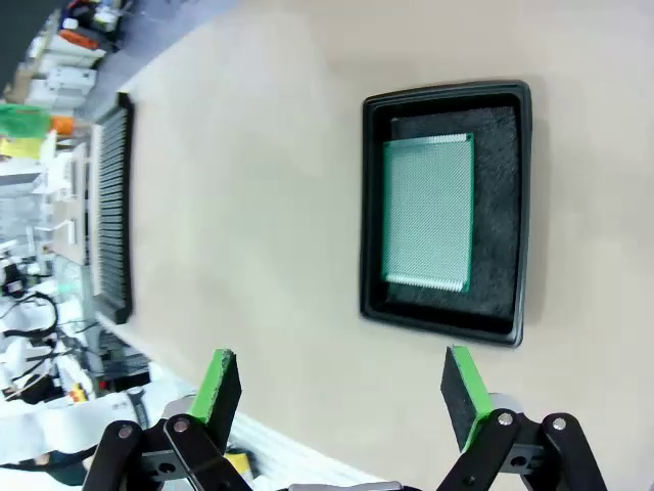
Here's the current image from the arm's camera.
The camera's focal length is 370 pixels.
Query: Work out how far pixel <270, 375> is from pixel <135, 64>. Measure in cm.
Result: ~356.3 centimetres
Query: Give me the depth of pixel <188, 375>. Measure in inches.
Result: ~22.6 inches
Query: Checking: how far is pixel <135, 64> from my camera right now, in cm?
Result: ~284.2 centimetres
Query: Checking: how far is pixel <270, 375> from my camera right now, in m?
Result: ~0.439 metres
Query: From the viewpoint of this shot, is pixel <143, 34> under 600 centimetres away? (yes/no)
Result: yes
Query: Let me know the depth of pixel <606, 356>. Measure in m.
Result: ~0.209 metres
